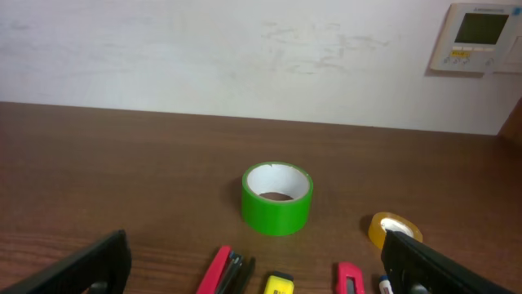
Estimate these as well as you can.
Prompt: If the image were mirrored left-to-right, which side would the yellow tape roll at (387,220) be on relative to the green tape roll at (276,217), left or right?
[A] right [B] left
Response: B

Prompt: Quick one: tapping the green tape roll at (276,217) to move it farther from the yellow tape roll at (387,220). right or left side, as seen in the image?
[A] right [B] left
Response: A

